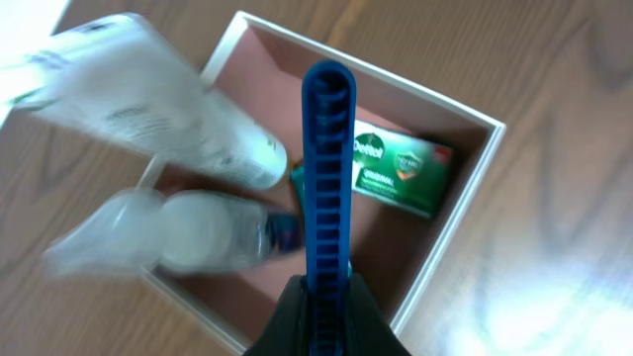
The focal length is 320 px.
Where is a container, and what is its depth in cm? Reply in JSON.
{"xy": [262, 59], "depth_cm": 26.9}
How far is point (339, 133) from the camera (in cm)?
6.7
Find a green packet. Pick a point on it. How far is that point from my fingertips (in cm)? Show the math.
Where the fingertips would meet: pixel (315, 292), depth ≈ 9.5 cm
Green packet: pixel (401, 163), depth ≈ 24.4 cm
Forward = object depth − fingertip depth = 24.4 − 9.5 = 14.9 cm
Right of the fingertips ≈ 6.3 cm
Down from the fingertips ≈ -4.5 cm
Distance = √(forward² + right² + down²) = √(14.9² + 6.3² + (-4.5)²) = 16.8 cm
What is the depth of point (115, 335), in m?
0.31
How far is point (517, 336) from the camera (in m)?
0.24
